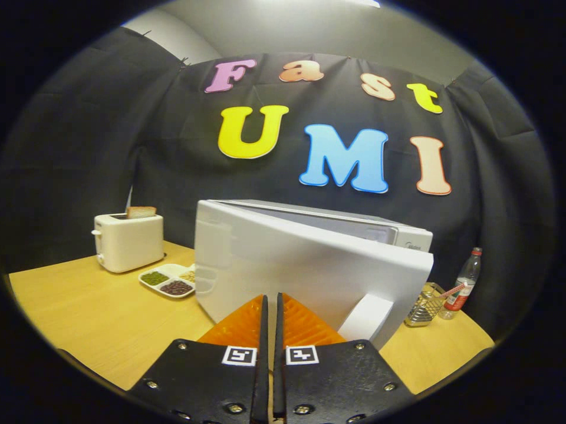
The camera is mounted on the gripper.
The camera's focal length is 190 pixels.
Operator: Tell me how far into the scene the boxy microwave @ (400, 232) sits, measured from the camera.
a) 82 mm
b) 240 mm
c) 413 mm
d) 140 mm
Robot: b
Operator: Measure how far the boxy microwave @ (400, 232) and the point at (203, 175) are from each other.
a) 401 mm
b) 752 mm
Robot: b
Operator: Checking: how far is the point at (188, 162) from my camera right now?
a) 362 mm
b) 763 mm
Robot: b
